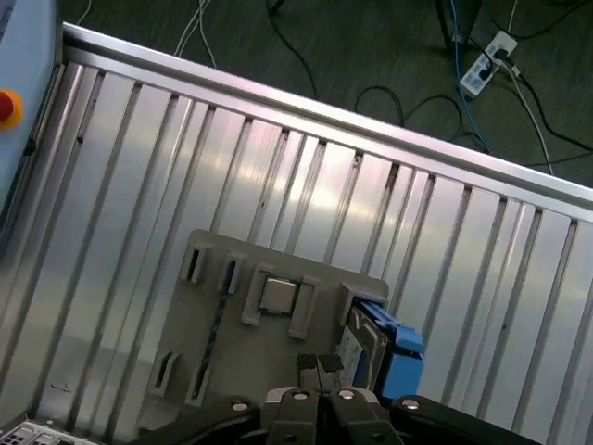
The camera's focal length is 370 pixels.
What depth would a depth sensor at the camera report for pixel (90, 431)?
36.6 centimetres
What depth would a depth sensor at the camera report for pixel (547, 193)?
38.9 centimetres
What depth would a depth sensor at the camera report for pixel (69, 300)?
37.3 centimetres
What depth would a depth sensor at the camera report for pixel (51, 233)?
37.4 centimetres
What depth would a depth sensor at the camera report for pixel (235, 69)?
122.4 centimetres
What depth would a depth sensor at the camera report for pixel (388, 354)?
22.1 centimetres
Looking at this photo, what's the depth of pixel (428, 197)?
38.8 centimetres
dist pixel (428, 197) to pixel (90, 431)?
42.1 centimetres
